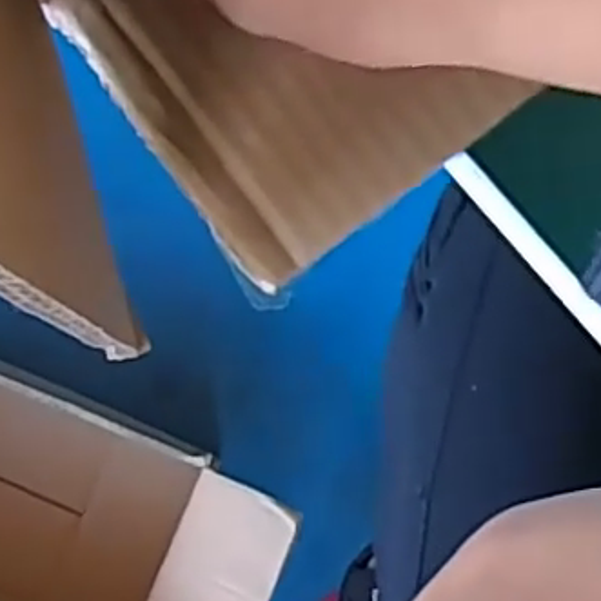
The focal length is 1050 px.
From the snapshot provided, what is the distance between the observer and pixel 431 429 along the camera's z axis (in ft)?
1.77

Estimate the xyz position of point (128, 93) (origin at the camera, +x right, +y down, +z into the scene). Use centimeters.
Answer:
(-4.8, -5.6, 29.5)

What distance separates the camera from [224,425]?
0.99m

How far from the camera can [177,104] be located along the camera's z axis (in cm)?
29.4

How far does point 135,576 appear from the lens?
101.8 cm

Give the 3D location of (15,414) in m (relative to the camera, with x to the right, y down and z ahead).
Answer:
(-0.283, 0.113, 1.010)

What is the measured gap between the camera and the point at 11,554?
3.336 ft

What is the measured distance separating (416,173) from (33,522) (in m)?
0.82

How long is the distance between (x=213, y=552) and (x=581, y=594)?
624 millimetres

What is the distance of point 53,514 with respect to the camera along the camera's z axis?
3.325 feet

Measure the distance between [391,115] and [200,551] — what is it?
0.60 metres

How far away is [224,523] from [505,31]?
2.242ft

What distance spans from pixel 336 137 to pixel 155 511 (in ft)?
2.57

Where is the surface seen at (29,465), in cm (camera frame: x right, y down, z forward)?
(-27.0, 16.4, 101.4)

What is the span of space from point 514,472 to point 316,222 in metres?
0.26

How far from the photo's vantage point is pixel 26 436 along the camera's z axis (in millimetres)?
1012

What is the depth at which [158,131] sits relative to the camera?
0.961 ft

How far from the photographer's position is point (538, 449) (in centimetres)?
50.8
